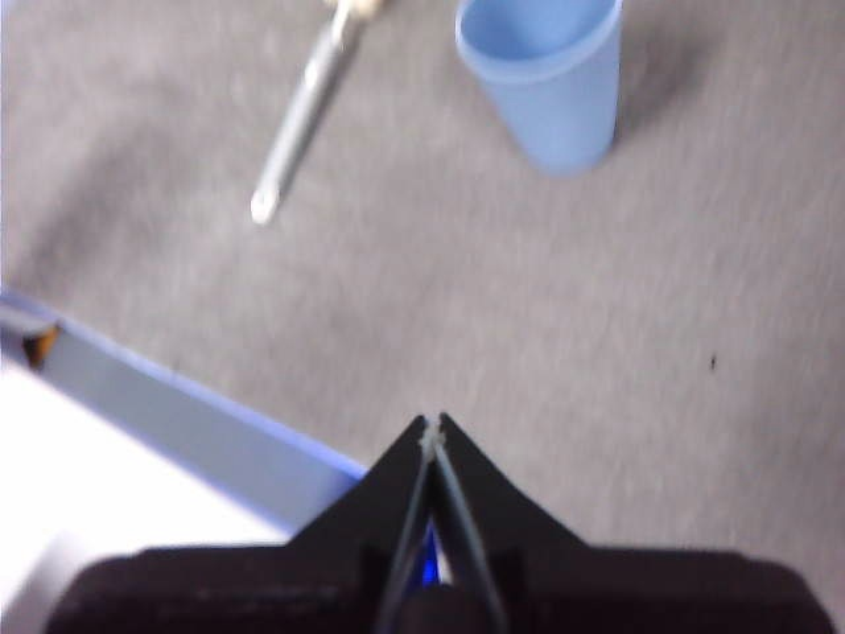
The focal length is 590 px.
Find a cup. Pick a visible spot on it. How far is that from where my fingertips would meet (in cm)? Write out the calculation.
Where the fingertips would meet: at (432, 430), depth: about 13.4 cm
Cup: at (552, 65), depth: about 27.6 cm
Forward = object depth - fingertip depth = 27.6 - 13.4 = 14.2 cm
Right of the fingertips: about 5.5 cm
Down from the fingertips: about -14.1 cm
Total distance = sqrt(forward^2 + right^2 + down^2) = sqrt(14.2^2 + 5.5^2 + (-14.1)^2) = 20.8 cm
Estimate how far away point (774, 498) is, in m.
0.274
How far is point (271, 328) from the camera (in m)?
0.411
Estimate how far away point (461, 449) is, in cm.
11.2
